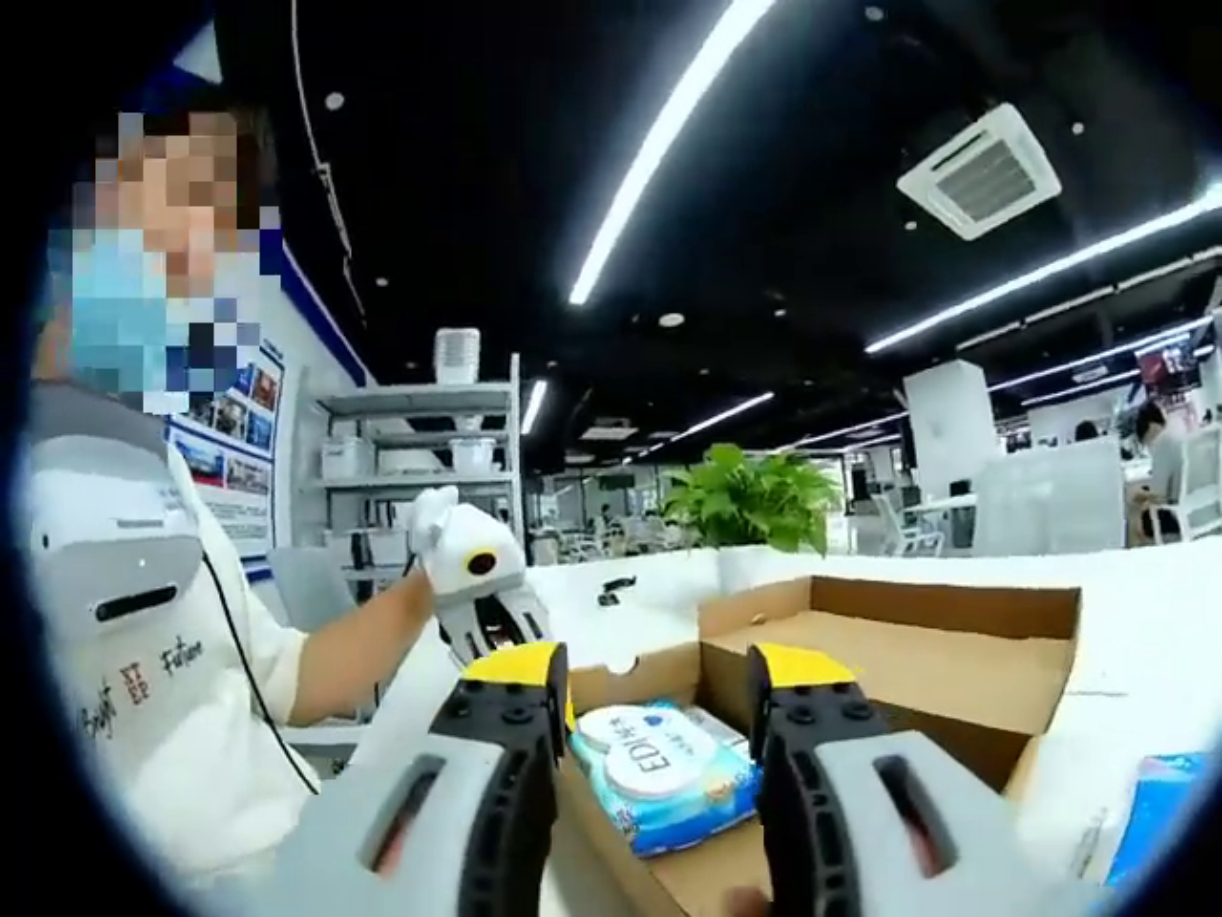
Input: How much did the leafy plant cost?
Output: The photo can't tell me what the plant cost.
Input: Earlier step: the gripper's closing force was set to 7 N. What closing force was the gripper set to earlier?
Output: 7 N
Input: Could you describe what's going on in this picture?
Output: A gripper with yellow-tipped black jaws reaches toward an open cardboard box holding a blue and white soft package. A person in a white shirt stands on the left with a white device on one hand, and their face is pixelated. Behind them is a large room with a black ceiling, strip lights, shelves and a leafy green plant.
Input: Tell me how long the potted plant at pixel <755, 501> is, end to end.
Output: Approximately 34.8 cm.
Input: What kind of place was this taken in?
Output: An open-plan office
